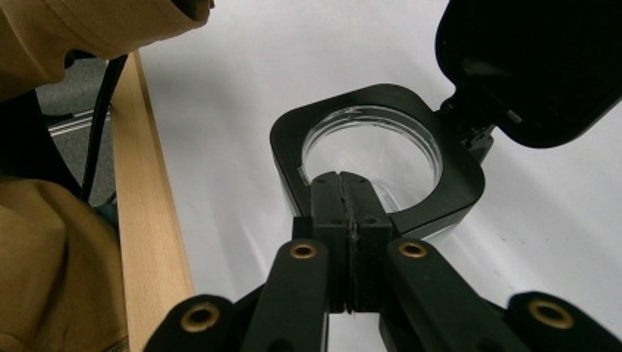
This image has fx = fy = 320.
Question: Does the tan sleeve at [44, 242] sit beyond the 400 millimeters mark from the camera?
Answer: No.

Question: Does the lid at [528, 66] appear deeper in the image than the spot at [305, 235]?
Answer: Yes.

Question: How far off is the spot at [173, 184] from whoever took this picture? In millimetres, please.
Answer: 226 millimeters.

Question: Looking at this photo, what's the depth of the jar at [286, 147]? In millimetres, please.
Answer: 133 millimeters.

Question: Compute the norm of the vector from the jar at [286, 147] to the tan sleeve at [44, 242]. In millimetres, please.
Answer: 199 millimeters.

